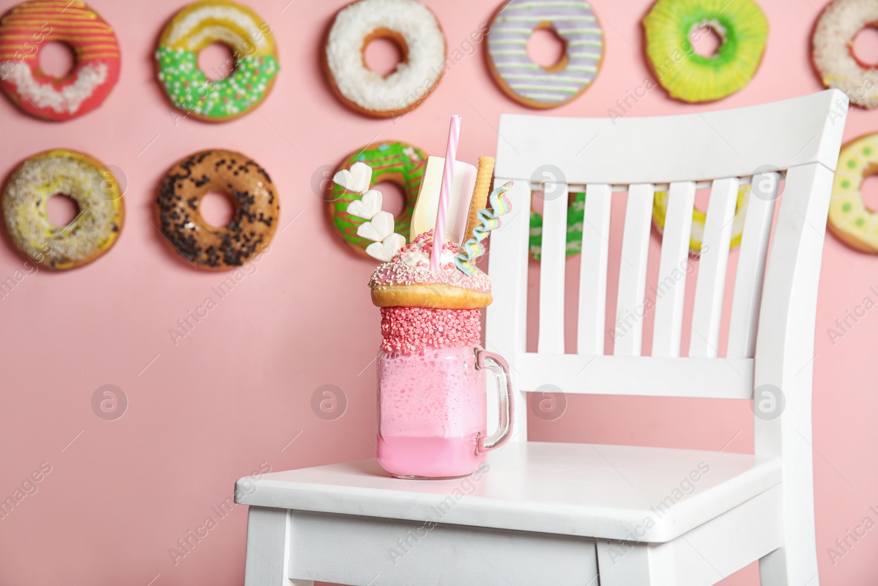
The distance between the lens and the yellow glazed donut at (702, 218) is 99.4 cm.
